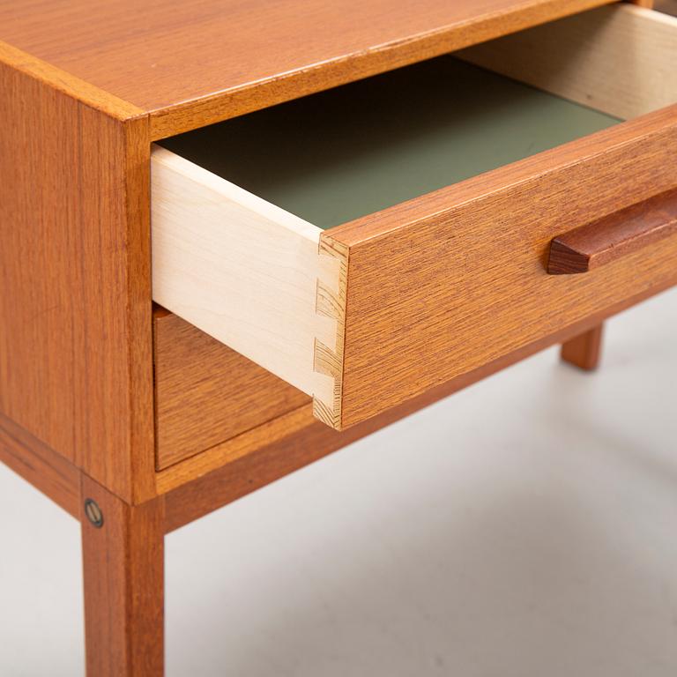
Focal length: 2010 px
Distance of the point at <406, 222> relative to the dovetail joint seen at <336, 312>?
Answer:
0.07 meters.
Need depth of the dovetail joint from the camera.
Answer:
1.30 meters.
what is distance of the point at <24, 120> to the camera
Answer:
1.45 meters.
